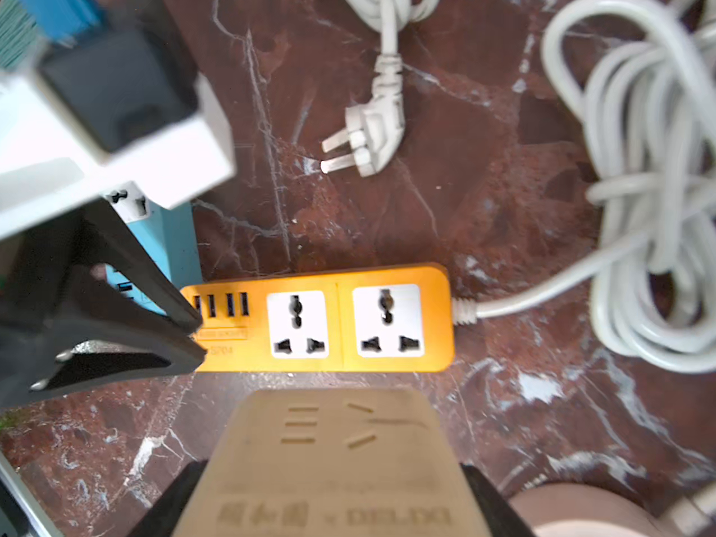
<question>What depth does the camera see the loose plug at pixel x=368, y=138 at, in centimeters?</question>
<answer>19.2 cm</answer>
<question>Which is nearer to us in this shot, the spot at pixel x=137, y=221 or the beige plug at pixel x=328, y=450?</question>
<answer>the beige plug at pixel x=328, y=450</answer>
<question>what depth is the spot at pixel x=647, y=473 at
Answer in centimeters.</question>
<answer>20.4 cm</answer>
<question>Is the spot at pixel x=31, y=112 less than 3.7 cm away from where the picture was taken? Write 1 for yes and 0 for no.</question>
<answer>0</answer>
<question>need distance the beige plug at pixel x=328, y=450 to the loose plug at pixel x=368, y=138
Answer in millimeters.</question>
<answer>147 mm</answer>
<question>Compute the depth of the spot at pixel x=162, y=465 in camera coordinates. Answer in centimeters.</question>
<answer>26.7 cm</answer>
